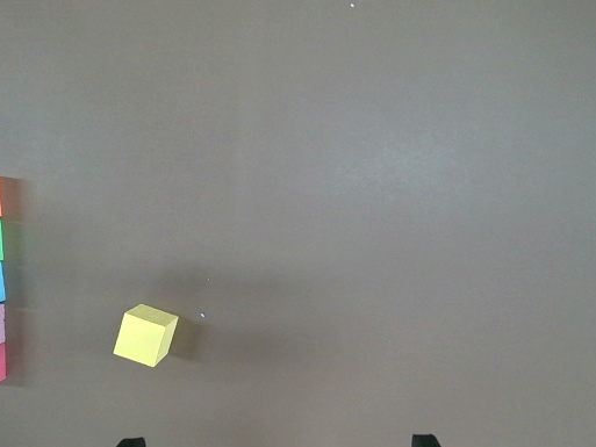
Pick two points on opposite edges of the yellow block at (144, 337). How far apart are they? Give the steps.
True span ≈ 8.1 cm
Edge pixels: (136, 361), (155, 307)
Span in pixels = √((155 - 136)² + (361 - 307)²) = 57 px
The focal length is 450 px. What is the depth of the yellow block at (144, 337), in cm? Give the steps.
Distance from the camera = focal length · true span / span in pixels = 450 · 8.1 / 57 = 63.9 cm
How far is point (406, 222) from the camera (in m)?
0.64
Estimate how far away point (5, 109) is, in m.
0.63
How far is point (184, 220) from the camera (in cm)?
64.7
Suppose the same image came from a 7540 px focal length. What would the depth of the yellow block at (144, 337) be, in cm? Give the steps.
Distance from the camera = focal length · true span / span in pixels = 7540 · 8.1 / 57 = 1071.5 cm
